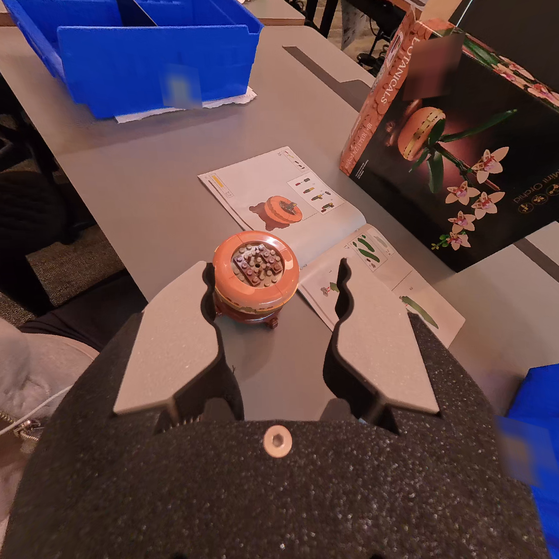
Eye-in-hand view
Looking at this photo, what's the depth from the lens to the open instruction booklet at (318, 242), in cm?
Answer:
32.5 cm
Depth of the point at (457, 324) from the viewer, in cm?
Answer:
32.2 cm
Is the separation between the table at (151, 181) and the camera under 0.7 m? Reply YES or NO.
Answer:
YES
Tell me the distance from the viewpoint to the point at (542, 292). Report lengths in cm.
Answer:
39.5 cm
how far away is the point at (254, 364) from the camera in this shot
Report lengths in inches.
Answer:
9.4 in
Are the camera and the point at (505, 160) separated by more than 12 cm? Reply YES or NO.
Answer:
YES
